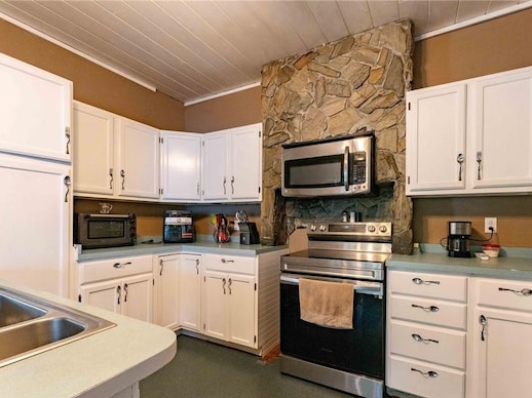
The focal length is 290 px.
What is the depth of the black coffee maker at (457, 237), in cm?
210.2
